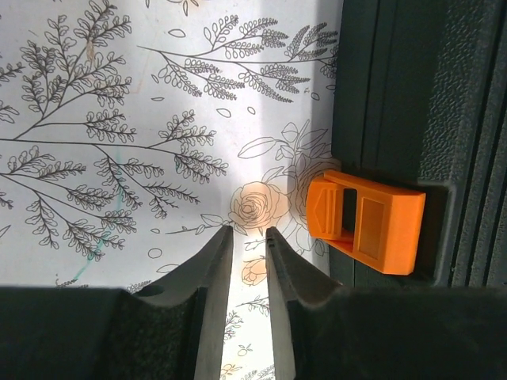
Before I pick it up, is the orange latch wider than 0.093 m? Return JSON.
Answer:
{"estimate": false}
